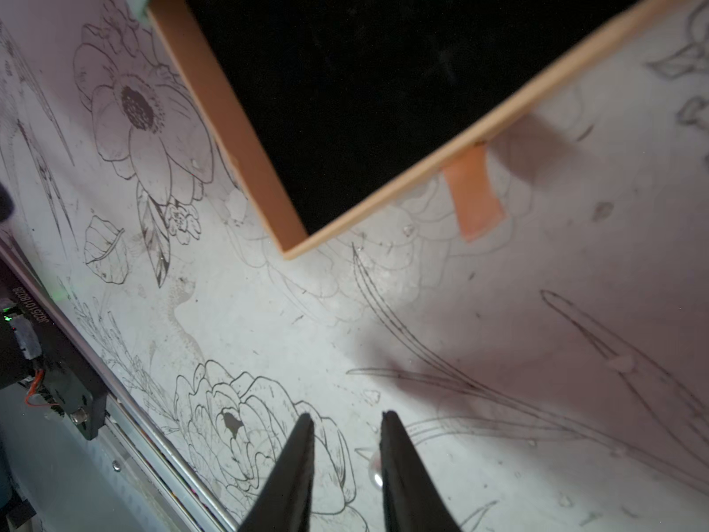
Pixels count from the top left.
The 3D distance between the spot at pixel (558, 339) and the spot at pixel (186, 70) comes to 4.5 in.
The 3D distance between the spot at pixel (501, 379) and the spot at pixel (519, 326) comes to 0.7 in.
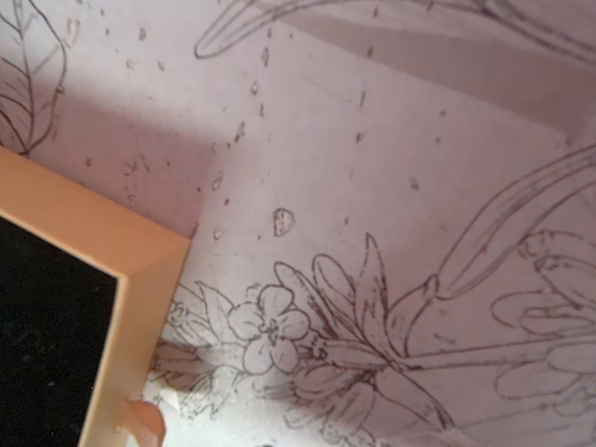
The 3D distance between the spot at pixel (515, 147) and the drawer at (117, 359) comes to 3.6 in.
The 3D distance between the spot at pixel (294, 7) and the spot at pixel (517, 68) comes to 1.8 in.
